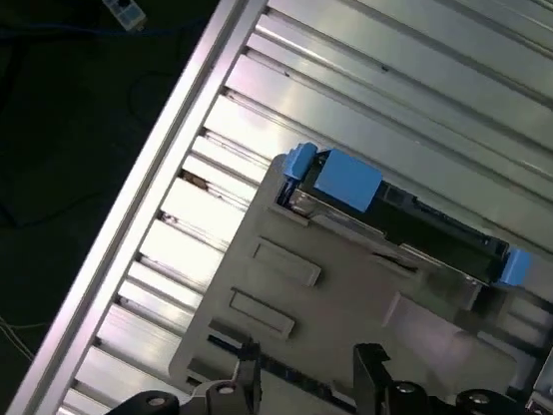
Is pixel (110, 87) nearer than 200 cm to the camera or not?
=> Yep.
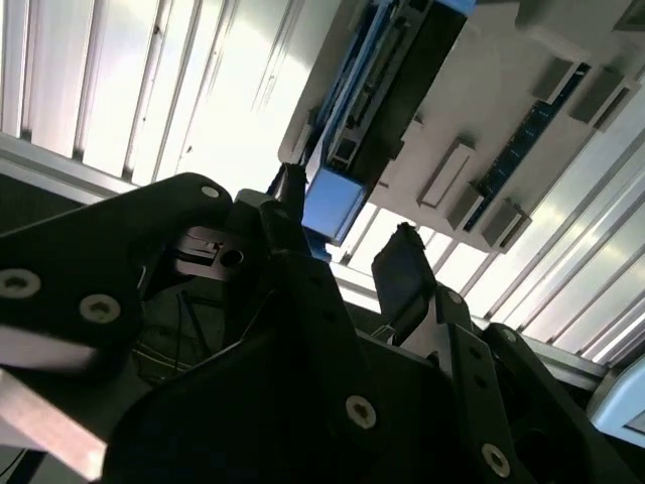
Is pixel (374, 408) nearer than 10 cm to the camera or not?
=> Yep.
